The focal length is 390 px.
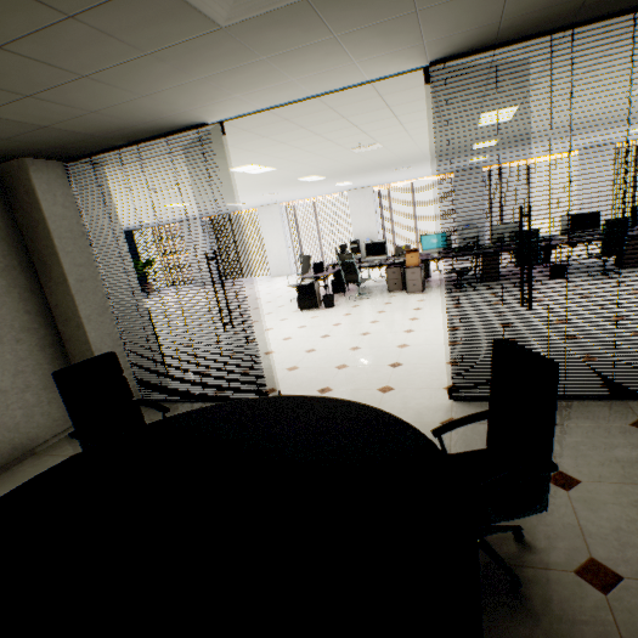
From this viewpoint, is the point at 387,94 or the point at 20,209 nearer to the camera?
the point at 387,94

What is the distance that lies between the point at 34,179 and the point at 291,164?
3996 millimetres

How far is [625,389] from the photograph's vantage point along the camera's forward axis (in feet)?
10.9

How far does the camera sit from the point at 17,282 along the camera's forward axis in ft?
14.6

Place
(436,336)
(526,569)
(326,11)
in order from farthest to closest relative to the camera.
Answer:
(436,336) > (326,11) > (526,569)

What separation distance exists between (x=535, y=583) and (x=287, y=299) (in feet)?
32.6

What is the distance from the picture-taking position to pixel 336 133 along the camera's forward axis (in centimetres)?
519

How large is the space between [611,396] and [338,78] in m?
3.65

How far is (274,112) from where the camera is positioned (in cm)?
392

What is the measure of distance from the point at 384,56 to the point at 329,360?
3.77 metres

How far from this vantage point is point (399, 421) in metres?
2.23

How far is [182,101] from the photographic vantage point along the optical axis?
328 cm

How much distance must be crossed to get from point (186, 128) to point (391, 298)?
243 inches

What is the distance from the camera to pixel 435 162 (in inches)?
404

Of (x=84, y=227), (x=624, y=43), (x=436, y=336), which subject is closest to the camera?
(x=624, y=43)

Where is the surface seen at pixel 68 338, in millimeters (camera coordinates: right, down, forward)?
(-2932, 248, 4778)

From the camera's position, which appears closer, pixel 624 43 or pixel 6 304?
pixel 624 43

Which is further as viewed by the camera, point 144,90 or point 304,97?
point 304,97

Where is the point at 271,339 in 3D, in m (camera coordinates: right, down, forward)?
(-0.86, 0.41, 7.38)

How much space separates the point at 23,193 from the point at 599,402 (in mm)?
6101

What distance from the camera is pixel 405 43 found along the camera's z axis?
2755mm

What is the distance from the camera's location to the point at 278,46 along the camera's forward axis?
2560mm

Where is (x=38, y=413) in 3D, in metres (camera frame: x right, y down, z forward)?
(-3.10, 1.07, 4.47)
